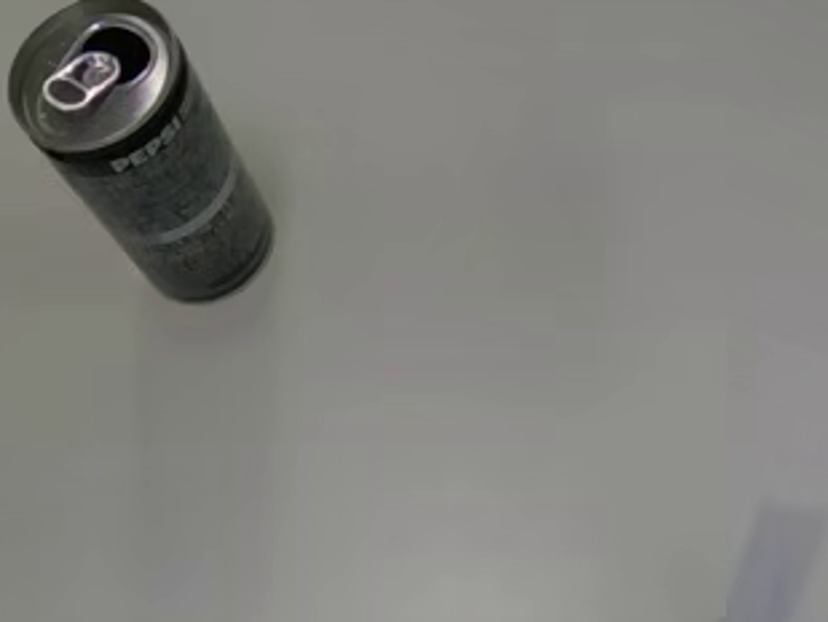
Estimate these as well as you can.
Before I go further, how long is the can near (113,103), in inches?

4.3

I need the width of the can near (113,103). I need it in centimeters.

4.7

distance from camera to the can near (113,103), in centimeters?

29.8

